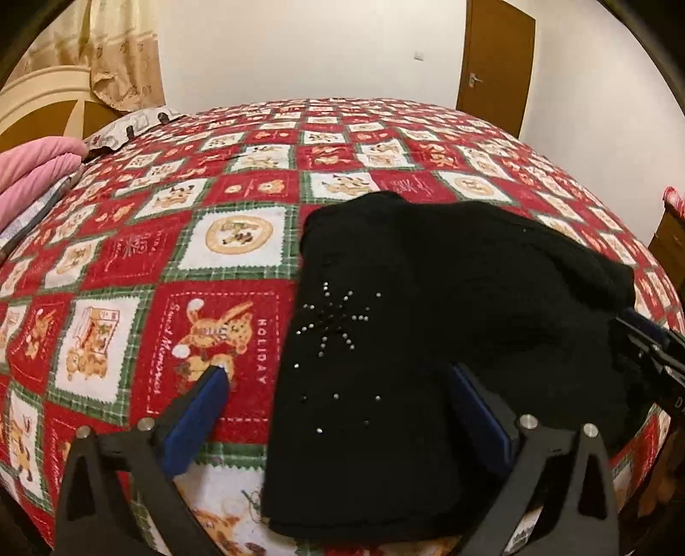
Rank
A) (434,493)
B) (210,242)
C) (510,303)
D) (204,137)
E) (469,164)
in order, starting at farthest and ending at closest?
(204,137)
(469,164)
(210,242)
(510,303)
(434,493)

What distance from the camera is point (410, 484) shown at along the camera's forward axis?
0.073 meters

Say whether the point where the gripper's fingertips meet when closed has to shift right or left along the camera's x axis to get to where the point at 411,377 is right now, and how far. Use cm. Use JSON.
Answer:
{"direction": "right", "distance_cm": 3.2}

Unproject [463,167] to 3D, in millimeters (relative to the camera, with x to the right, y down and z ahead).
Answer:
(194, -189, 330)

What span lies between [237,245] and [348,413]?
0.140 m

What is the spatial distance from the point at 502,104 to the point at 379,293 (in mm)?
2990

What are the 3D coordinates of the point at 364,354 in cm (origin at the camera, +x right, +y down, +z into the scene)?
(1.2, 2.6, 10.5)

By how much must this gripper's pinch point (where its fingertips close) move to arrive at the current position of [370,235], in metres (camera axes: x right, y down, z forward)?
(0.019, -0.065, 0.003)

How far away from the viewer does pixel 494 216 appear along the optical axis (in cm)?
12.3

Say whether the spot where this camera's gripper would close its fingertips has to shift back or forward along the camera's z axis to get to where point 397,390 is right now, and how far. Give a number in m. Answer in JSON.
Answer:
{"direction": "back", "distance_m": 0.032}

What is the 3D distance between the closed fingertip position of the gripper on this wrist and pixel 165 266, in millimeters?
135

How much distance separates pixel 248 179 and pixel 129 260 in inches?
6.28

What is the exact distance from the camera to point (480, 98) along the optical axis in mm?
1702

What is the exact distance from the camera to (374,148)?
15.34 inches

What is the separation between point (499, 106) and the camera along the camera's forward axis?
1.734 m

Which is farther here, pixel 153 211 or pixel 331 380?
pixel 153 211

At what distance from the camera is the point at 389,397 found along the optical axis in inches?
3.78

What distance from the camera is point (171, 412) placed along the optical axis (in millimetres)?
69

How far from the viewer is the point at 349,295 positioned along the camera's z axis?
0.118 metres

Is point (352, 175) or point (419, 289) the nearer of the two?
point (419, 289)

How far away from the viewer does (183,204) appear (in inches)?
8.83

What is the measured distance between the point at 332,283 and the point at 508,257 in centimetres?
9.2

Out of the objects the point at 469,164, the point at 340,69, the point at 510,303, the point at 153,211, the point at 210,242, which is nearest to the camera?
the point at 510,303

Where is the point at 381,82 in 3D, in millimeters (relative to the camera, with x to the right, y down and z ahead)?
(385, -1749, 1640)

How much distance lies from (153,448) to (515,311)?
15.2 centimetres

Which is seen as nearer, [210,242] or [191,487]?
[191,487]
